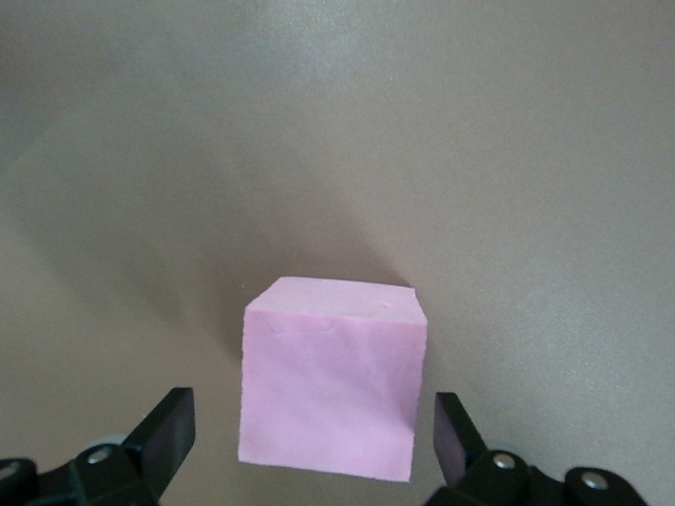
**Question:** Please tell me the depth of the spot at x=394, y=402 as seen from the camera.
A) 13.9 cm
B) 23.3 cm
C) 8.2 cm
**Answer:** A

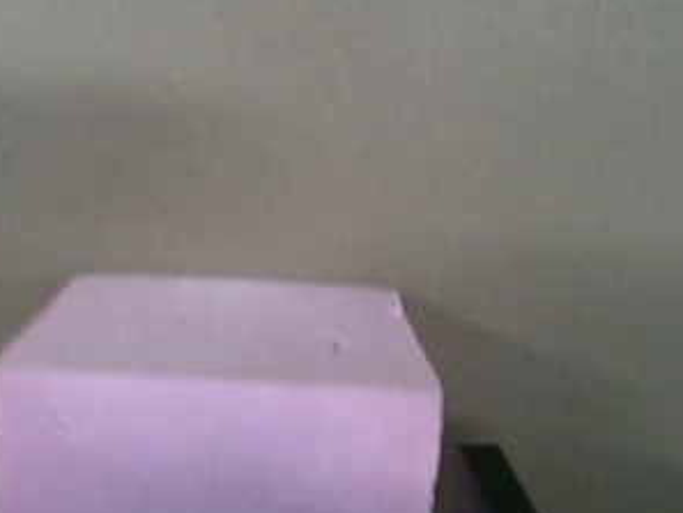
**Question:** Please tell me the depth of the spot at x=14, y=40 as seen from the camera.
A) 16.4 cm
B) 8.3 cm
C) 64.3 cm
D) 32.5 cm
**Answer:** A

